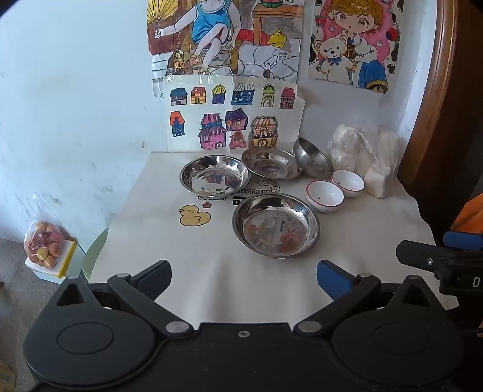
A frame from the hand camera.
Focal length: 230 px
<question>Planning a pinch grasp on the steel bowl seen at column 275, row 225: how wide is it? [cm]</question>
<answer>16.0 centimeters.</answer>
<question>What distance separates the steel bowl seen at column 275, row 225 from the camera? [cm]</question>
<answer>42.9 centimeters.</answer>
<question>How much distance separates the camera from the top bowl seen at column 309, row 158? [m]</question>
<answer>0.517 meters.</answer>
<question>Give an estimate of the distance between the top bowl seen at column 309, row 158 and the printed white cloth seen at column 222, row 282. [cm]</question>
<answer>35.0 centimeters.</answer>
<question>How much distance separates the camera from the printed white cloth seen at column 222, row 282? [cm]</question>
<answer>34.5 centimeters.</answer>
